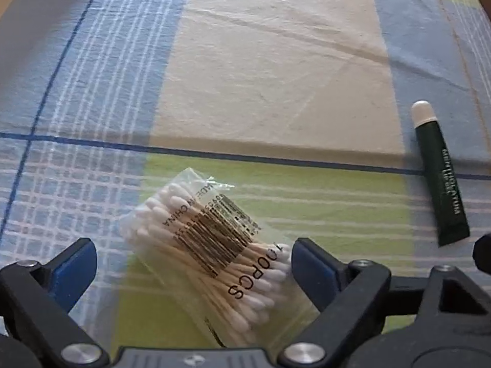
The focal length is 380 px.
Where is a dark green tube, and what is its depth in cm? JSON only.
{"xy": [449, 213], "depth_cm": 17.0}
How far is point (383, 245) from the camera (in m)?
0.17
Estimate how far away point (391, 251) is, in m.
0.17
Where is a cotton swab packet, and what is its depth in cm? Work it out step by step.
Position in the image: (222, 263)
Endpoints: (178, 299), (263, 226)
Apparent size = √((263 − 178)² + (299 − 226)²) = 112 px
Real size ≈ 4.5 cm
Distance from the camera = focal length × real size / apparent size = 380 × 4.5 / 112 = 15.3 cm
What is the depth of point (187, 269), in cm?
13.8
